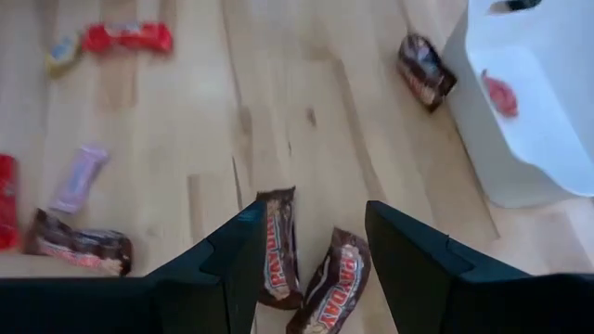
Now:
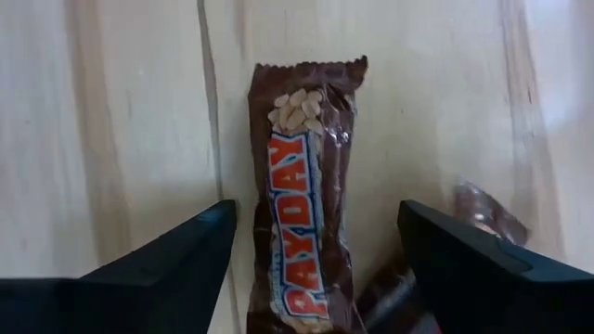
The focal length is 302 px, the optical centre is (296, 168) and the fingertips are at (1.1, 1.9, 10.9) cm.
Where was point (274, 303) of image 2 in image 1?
[266, 283]
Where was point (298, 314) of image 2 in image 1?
[275, 285]
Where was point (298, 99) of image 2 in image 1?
[272, 203]
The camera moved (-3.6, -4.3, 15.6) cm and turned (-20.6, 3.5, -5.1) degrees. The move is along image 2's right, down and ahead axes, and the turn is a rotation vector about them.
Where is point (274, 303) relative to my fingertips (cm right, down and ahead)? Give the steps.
Match in image 1: (266, 283)
Lens distortion: small
Without the rotation = (266, 283) rotated by (20.6, -3.5, 5.1) degrees = (245, 166)
Shift in y = 166 − 303 = -137 px
Pixels from centre = 166 − 168 = -2 px
Depth = (focal length × move down − pixels from centre × move ahead) / shift = (302 × (-4.3) − (-2) × 15.6) / (-137) = (-1298.6 − (-31.2)) / (-137) = -1267.4 / (-137) = 9.3 cm
Right of the camera = (x − centre x) × depth / focal length = (274 − 296) × 9.3 / 302 = -0.7 cm
Down from the camera = (y − centre y) × depth / focal length = (303 − 168) × 9.3 / 302 = 4.2 cm
Offset = (right, down, depth) − fingertips = (-0.7, 4.2, 9.3) − (1.1, 1.9, 10.9) = (-1.8, 2.3, -1.6) cm
If I closed now, would that point be between the fingertips? maybe
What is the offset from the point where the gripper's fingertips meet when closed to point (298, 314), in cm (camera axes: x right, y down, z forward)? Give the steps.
Match in image 1: (275, 285)
Lens distortion: small
Without the rotation = (275, 285) rotated by (20.6, -3.5, 5.1) degrees = (253, 169)
Shift in y = 169 − 314 = -145 px
Pixels from centre = 169 − 168 = 1 px
Depth = (focal length × move down − pixels from centre × move ahead) / shift = (302 × (-4.3) − 1 × 15.6) / (-145) = (-1298.6 − 15.6) / (-145) = -1314.2 / (-145) = 9.1 cm
Right of the camera = (x − centre x) × depth / focal length = (298 − 296) × 9.1 / 302 = 0.1 cm
Down from the camera = (y − centre y) × depth / focal length = (314 − 168) × 9.1 / 302 = 4.4 cm
Offset = (right, down, depth) − fingertips = (0.1, 4.4, 9.1) − (1.1, 1.9, 10.9) = (-1.0, 2.5, -1.8) cm
If I closed now, would that point be between the fingertips? maybe
